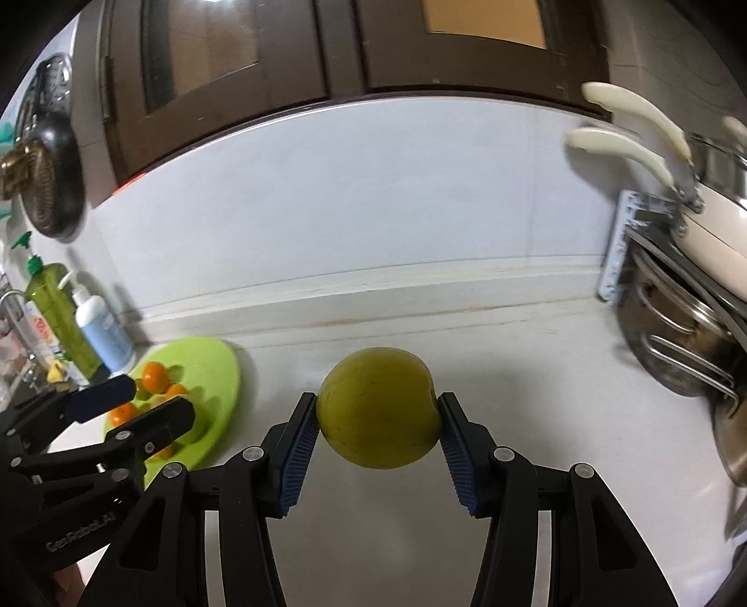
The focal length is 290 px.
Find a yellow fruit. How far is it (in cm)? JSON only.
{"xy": [377, 413], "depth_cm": 9.7}
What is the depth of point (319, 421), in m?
0.109
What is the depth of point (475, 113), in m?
0.217
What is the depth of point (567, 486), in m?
0.062
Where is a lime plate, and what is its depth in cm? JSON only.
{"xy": [203, 363], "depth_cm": 31.2}
